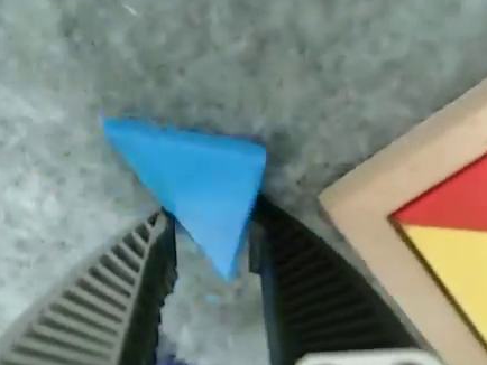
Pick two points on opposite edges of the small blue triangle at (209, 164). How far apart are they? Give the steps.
Actual span ≈ 2.2 cm
Edge pixels: (161, 205), (239, 139)
Apparent span = √((239 − 161)² + (205 − 139)²) = 102 px
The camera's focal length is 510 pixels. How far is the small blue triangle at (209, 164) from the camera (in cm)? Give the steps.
Distance from the camera = focal length × actual span / apparent span = 510 × 2.2 / 102 = 11.0 cm
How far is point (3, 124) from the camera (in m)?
0.11
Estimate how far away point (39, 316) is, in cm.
8.7
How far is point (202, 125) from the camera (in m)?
0.11
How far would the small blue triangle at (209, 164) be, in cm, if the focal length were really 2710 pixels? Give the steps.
Distance from the camera = focal length × actual span / apparent span = 2710 × 2.2 / 102 = 58.5 cm
